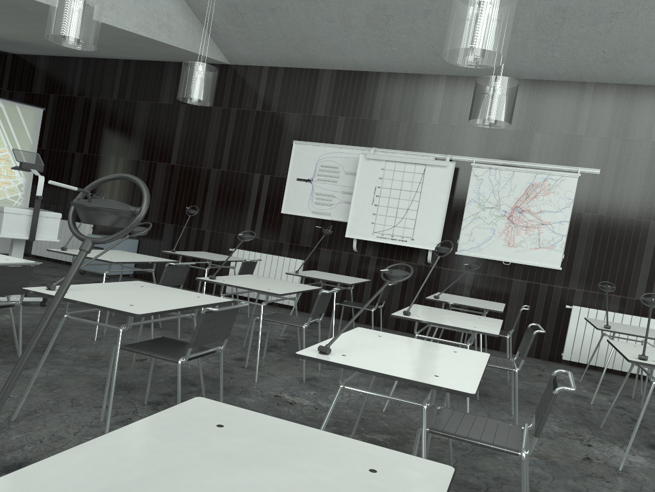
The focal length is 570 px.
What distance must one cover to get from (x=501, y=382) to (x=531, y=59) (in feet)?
12.0

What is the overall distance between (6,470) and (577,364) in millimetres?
5934

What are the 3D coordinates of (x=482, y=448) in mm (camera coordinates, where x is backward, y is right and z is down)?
(-3386, 926, 1209)

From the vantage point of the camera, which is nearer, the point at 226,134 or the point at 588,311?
the point at 588,311

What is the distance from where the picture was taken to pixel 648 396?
3.37 m

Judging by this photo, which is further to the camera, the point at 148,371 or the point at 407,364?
the point at 148,371

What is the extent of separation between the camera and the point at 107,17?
582cm

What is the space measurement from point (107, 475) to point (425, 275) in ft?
20.5

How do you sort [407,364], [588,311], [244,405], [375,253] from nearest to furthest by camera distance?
1. [407,364]
2. [244,405]
3. [588,311]
4. [375,253]

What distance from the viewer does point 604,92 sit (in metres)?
6.50

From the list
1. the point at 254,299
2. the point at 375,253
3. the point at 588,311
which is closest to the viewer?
the point at 588,311

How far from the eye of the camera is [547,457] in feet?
11.2

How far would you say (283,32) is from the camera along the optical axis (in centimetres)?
708

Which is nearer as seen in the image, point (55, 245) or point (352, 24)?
point (352, 24)

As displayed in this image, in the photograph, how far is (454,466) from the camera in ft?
10.0

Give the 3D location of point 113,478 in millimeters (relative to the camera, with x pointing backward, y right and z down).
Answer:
(-1035, -390, 423)

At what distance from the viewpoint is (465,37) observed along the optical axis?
3164 millimetres

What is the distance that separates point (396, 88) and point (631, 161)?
2.90 meters

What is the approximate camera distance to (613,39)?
5821 millimetres

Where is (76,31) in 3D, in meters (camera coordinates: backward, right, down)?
(-4.12, -1.83, -1.56)

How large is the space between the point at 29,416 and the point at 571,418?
12.1ft

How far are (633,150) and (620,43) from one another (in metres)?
1.20

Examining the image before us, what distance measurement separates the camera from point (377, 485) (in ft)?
3.83
